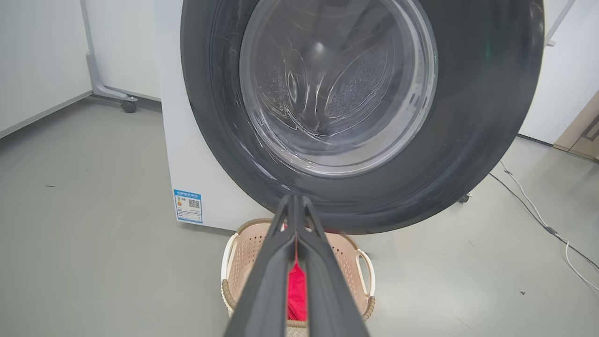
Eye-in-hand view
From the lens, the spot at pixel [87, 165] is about 66.3 cm away.
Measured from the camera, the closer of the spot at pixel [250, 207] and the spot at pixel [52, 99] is the spot at pixel [250, 207].
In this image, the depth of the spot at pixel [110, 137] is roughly 79.4 cm.
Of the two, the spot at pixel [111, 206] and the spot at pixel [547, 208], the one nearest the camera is the spot at pixel [111, 206].
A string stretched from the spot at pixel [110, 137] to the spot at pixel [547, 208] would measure 186.7 cm.
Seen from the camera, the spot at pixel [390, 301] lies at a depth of 56.5 cm.
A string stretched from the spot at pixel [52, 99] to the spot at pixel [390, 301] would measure 126.5 cm.
